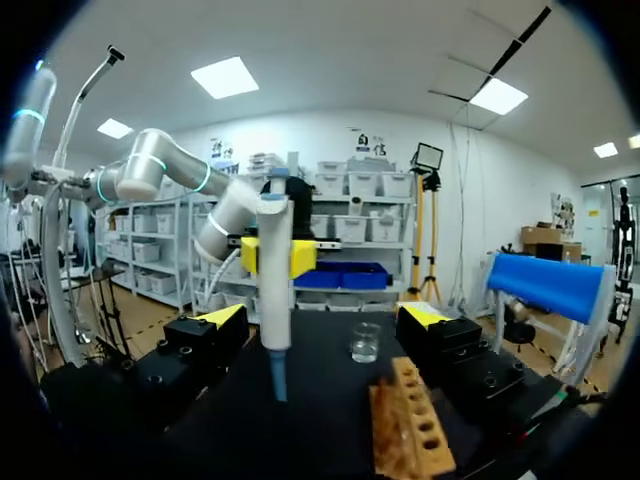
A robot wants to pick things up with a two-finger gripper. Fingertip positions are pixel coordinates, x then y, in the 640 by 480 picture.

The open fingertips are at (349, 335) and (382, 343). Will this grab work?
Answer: Yes

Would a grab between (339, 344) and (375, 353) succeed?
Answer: No

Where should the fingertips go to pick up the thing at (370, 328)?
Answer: [[347, 338], [383, 340]]

